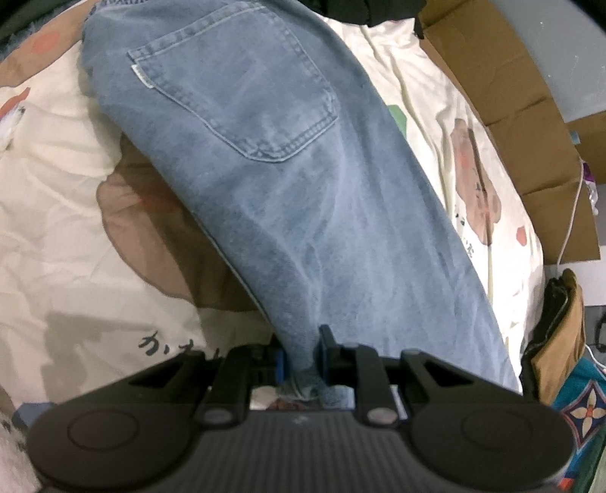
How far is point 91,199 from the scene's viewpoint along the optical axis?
176mm

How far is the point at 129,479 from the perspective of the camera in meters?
0.04

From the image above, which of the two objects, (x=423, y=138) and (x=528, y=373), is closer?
(x=423, y=138)

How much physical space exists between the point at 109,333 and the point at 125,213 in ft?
0.31

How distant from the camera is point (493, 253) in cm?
45.0

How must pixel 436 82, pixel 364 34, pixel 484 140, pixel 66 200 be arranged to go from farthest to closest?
pixel 484 140
pixel 436 82
pixel 364 34
pixel 66 200

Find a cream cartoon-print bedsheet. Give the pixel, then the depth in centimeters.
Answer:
(57, 234), 16.1 centimeters

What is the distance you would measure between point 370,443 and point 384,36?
0.53 meters

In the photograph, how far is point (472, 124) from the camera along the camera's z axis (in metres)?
0.47

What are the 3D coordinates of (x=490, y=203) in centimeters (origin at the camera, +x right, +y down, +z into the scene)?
(38.5, -12.9, 46.2)

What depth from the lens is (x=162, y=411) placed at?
0.06 metres

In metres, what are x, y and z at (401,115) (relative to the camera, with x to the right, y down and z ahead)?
(0.147, -0.219, 0.346)

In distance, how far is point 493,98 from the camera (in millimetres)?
491

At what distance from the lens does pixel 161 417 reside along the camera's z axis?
0.06m

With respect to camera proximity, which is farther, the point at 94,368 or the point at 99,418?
the point at 94,368

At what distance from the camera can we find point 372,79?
32.7 cm

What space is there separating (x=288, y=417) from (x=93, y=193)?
0.721ft

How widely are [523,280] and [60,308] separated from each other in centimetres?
81.6
